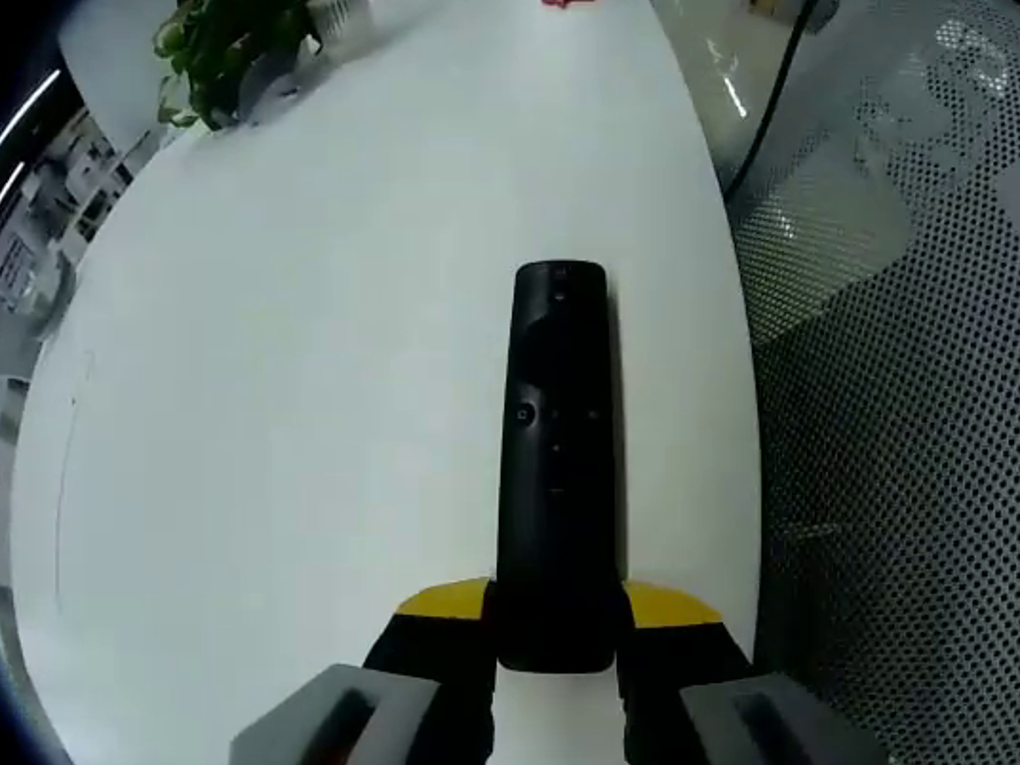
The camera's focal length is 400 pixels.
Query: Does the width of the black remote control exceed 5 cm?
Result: no
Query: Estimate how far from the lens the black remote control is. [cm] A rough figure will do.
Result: 12
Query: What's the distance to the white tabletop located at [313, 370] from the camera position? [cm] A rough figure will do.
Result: 17
